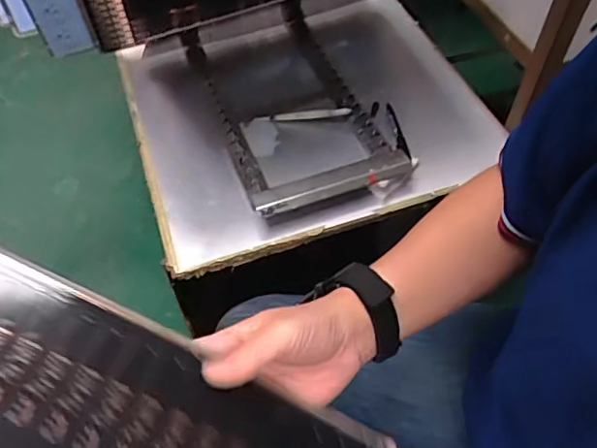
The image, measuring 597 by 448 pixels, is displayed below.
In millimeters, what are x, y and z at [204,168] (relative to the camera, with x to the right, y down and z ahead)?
(-121, -71, 708)

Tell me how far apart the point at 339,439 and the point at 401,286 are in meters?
0.124

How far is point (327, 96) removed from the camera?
2.636 ft

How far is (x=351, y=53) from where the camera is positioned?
0.886 m

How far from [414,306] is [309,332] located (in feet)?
0.352

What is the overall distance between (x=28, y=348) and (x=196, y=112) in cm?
52.4

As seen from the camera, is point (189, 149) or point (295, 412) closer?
point (295, 412)

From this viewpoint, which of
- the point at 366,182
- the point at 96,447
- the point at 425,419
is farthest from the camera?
the point at 366,182

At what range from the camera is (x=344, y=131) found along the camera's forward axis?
758 mm

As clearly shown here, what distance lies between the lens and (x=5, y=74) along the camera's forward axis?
65.41 inches

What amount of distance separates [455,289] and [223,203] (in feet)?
1.136

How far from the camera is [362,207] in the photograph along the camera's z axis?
674 millimetres

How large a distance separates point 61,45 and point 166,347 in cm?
63.3

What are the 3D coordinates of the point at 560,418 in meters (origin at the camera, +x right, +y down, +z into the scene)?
(0.155, 0.115, 0.328)

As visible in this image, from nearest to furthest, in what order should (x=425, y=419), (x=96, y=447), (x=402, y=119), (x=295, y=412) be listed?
(x=96, y=447) → (x=295, y=412) → (x=425, y=419) → (x=402, y=119)

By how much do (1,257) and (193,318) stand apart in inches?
21.26

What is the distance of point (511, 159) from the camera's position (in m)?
0.407

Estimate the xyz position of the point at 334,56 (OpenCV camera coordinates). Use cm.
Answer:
(5.9, -26.9, 89.1)

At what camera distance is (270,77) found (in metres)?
0.877

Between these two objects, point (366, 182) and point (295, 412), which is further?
point (366, 182)

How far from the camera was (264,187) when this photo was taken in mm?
660

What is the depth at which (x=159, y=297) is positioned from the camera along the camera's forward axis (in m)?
1.159

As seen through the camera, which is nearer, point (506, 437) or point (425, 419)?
point (506, 437)
